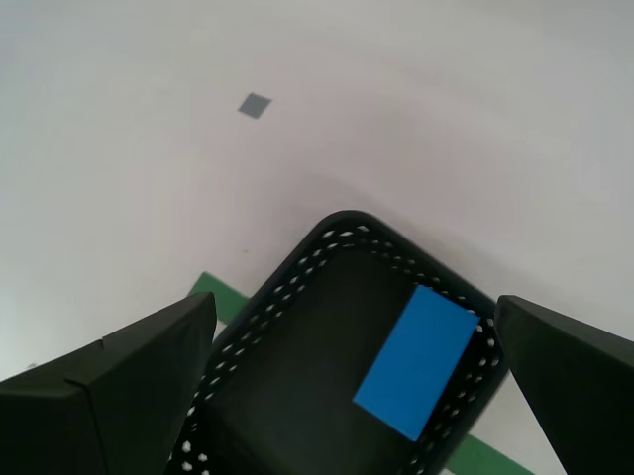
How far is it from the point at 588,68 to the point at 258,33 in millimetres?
310

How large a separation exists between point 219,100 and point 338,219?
0.20 metres

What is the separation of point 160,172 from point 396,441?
0.932 feet

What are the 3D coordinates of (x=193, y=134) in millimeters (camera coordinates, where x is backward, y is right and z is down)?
(-346, -118, -96)

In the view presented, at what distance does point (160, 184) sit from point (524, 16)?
377 mm

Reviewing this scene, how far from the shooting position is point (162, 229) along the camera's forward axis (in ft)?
1.04

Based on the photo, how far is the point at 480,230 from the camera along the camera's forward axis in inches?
11.67

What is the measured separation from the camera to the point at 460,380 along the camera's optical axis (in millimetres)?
244

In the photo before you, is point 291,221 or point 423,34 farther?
point 423,34

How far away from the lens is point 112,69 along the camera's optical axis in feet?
1.26

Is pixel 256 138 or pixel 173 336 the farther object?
pixel 256 138

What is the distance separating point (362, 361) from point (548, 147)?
0.761 ft

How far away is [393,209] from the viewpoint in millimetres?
310

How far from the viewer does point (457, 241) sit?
0.967 feet

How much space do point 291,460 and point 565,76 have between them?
387 mm

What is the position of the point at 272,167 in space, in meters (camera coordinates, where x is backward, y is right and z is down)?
(-0.327, -0.043, -0.061)

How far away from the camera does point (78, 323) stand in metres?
0.30

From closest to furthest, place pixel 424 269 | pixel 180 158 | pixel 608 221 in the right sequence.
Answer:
1. pixel 424 269
2. pixel 608 221
3. pixel 180 158

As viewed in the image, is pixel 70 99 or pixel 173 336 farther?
pixel 70 99

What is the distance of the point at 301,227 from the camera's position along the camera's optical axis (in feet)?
1.01

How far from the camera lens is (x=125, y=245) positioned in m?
0.31

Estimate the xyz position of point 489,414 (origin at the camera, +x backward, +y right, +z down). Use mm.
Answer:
(-256, 112, 118)

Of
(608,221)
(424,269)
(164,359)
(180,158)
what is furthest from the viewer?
(180,158)
